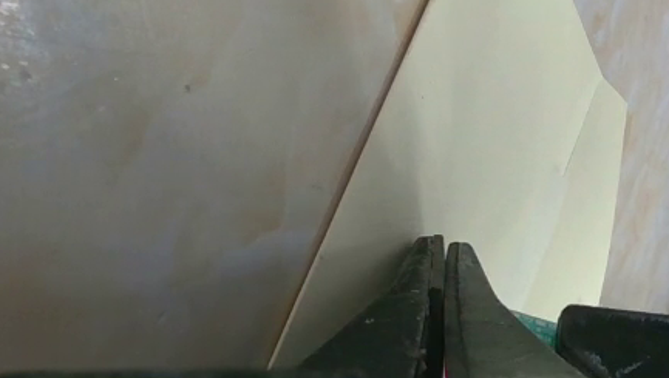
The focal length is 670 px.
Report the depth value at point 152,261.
about 95 mm
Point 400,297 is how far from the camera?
about 106 mm
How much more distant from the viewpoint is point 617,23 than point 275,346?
about 93 mm
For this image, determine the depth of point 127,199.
about 90 mm
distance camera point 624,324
about 131 mm
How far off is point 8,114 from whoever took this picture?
about 76 mm
